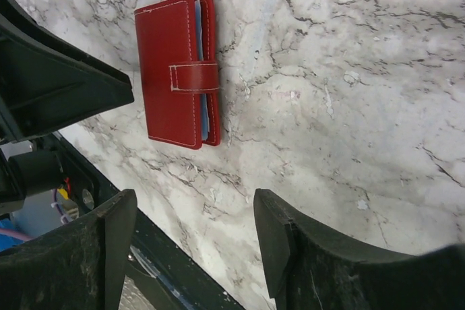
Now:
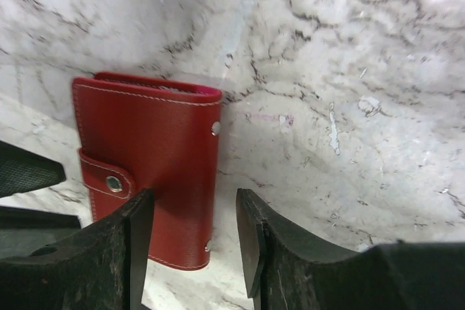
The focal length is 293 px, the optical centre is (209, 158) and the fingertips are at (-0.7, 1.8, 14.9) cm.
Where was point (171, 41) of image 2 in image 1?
[222, 45]
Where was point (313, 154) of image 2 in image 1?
[315, 120]
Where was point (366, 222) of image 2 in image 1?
[361, 178]
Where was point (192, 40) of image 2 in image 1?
[234, 43]
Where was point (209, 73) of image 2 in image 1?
[244, 64]
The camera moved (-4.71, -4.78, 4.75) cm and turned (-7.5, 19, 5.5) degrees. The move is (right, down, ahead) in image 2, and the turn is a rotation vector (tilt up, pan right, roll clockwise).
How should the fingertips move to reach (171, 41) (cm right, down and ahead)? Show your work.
In image 1: (222, 45)
Lens distortion: small
Corrected for the turn = (222, 45) rotated by (7.5, -19, -5.5) degrees = (105, -5)
Shift in x = 105 − 171 = -66 px
Pixels from centre = 105 − 209 = -104 px
Depth = (focal length × move right − pixels from centre × move ahead) ÷ shift = (293 × (-4.71) − (-104) × 4.75) ÷ (-66) = (-1380.03 − (-494)) ÷ (-66) = -886.03 ÷ (-66) = 13.4 cm
Right of the camera = (x − centre x) × depth ÷ focal length = (171 − 209) × 13.4 ÷ 293 = -1.7 cm
Down from the camera = (y − centre y) × depth ÷ focal length = (41 − 158) × 13.4 ÷ 293 = -5.4 cm
Offset = (right, down, depth) − fingertips = (-1.7, -5.4, 13.4) − (-0.7, 1.8, 14.9) = (-1.0, -7.2, -1.5) cm
Between the fingers? no
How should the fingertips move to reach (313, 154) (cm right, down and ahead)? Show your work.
In image 1: (315, 120)
Lens distortion: small
Corrected for the turn = (315, 120) rotated by (7.5, -19, -5.5) degrees = (209, 78)
Shift in x = 209 − 313 = -104 px
Pixels from centre = 209 − 209 = 0 px
Depth = (focal length × move right − pixels from centre × move ahead) ÷ shift = (293 × (-4.71) − 0 × 4.75) ÷ (-104) = (-1380.03 − 0) ÷ (-104) = -1380.03 ÷ (-104) = 13.3 cm
Right of the camera = (x − centre x) × depth ÷ focal length = (313 − 209) × 13.3 ÷ 293 = 4.7 cm
Down from the camera = (y − centre y) × depth ÷ focal length = (154 − 158) × 13.3 ÷ 293 = -0.2 cm
Offset = (right, down, depth) − fingertips = (4.7, -0.2, 13.3) − (-0.7, 1.8, 14.9) = (5.4, -2.0, -1.6) cm
Between the fingers? no
